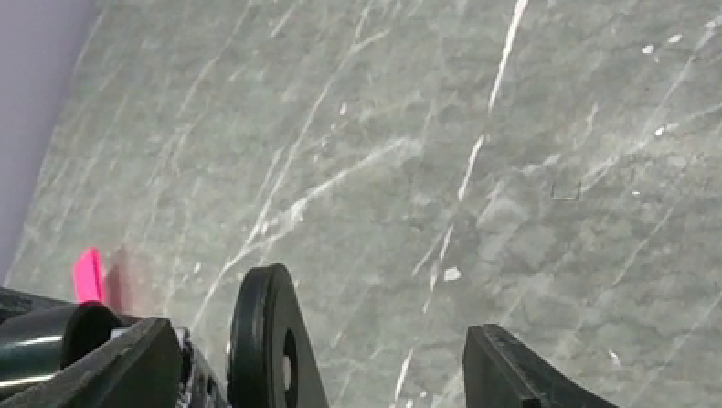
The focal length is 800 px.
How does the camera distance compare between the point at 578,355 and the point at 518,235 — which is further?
the point at 518,235

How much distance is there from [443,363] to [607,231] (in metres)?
0.091

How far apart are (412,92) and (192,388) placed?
0.846ft

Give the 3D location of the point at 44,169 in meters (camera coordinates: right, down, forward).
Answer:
(-0.290, -0.031, 0.722)

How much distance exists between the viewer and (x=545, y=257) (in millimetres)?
318

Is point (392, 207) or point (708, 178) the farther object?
point (392, 207)

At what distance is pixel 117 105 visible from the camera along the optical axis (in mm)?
644

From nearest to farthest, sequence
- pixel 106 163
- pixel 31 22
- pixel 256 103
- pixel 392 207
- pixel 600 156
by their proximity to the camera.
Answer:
pixel 600 156
pixel 392 207
pixel 256 103
pixel 106 163
pixel 31 22

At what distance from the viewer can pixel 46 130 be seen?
2.455 feet

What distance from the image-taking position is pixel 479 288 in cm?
33.7

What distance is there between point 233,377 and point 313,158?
295mm

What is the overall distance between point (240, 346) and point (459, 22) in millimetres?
271

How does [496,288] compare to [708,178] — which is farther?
[496,288]

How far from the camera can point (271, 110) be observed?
48.4 cm

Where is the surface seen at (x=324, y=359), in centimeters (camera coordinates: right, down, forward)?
(-1.8, 7.8, 39.3)

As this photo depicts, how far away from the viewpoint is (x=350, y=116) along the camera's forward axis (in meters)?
0.430

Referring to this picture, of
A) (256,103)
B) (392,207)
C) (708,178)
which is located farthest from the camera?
(256,103)

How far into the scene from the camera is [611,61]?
0.323 m

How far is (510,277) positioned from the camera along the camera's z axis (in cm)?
32.7

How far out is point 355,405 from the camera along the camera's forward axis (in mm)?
369

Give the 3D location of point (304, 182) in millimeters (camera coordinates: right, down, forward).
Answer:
(-32, -12, 443)

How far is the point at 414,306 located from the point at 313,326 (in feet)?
0.225

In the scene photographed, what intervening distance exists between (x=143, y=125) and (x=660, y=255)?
16.75 inches
